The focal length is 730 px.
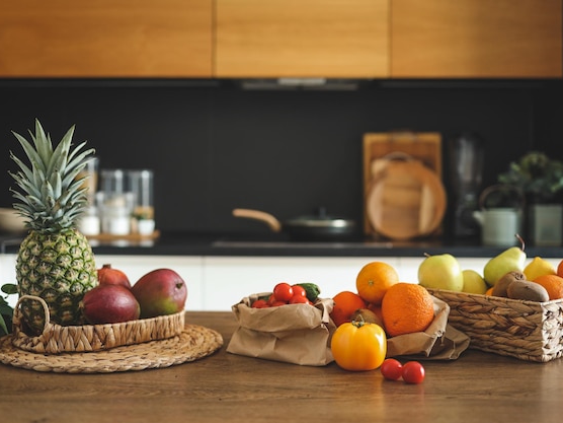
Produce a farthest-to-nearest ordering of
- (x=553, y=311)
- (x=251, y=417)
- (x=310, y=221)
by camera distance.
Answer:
1. (x=310, y=221)
2. (x=553, y=311)
3. (x=251, y=417)

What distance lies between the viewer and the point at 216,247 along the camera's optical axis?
9.67ft

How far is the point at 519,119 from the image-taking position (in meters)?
3.70

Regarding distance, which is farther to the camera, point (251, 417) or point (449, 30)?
point (449, 30)

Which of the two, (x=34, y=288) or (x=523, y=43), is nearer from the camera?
(x=34, y=288)

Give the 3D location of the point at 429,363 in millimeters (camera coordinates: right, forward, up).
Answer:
(276, 1352, -283)

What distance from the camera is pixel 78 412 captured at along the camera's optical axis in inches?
41.4

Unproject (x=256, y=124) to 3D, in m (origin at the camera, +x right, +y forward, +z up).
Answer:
(-0.13, 3.72, 0.45)

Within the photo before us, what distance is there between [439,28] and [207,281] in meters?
1.55

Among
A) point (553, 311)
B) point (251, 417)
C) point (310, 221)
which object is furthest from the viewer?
point (310, 221)

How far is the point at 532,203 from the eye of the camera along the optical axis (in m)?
3.50

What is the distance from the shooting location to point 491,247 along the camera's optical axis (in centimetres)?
301

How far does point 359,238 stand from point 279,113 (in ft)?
2.57

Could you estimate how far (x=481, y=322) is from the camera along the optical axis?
1.41 meters

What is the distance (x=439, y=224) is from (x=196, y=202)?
123 centimetres

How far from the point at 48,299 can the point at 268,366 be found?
45 cm

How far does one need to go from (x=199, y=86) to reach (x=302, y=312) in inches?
93.7

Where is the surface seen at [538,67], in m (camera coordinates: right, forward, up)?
(1.16, 3.30, 0.65)

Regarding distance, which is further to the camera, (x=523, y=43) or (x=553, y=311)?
(x=523, y=43)

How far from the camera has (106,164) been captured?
146 inches

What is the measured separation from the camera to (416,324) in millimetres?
1358

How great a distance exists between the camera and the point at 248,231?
12.1 feet

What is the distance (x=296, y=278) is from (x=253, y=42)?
3.62ft
